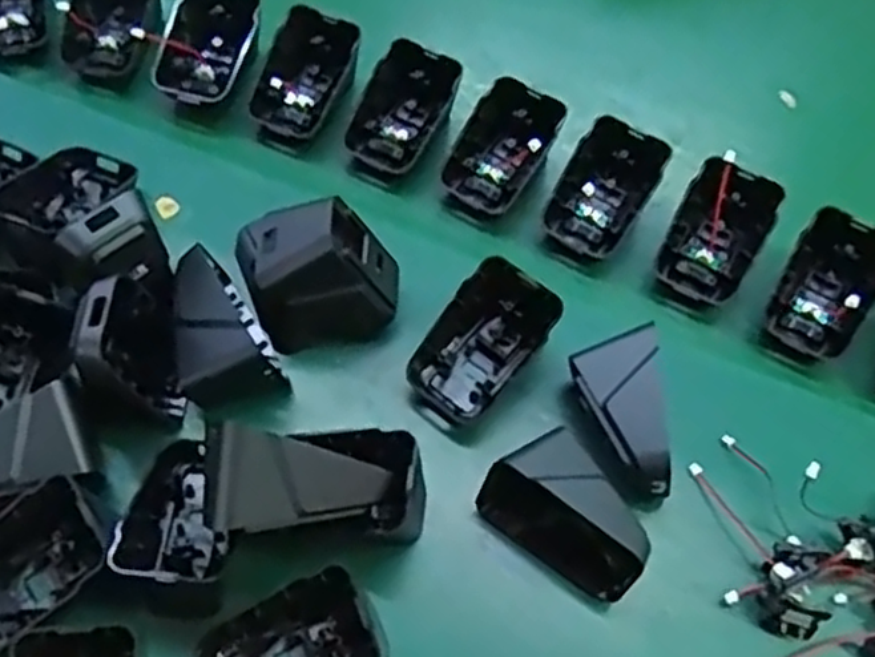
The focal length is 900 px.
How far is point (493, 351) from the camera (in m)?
0.380
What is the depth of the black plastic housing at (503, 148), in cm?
46.5
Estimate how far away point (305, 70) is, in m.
0.458
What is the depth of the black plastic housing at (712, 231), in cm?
44.3
